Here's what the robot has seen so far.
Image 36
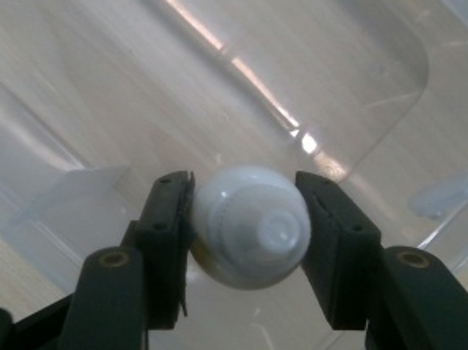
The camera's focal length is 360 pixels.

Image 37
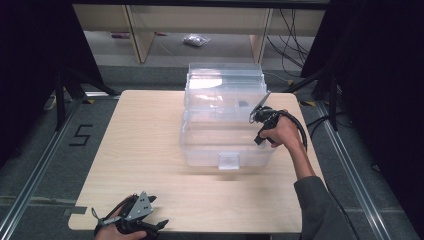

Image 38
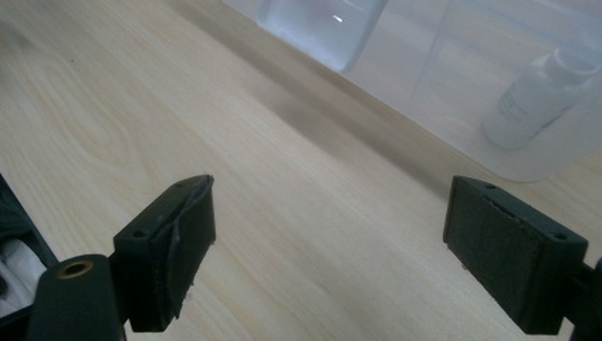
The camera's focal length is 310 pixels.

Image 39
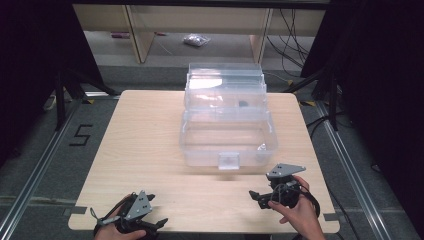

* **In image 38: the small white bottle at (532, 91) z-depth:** 16.0 centimeters
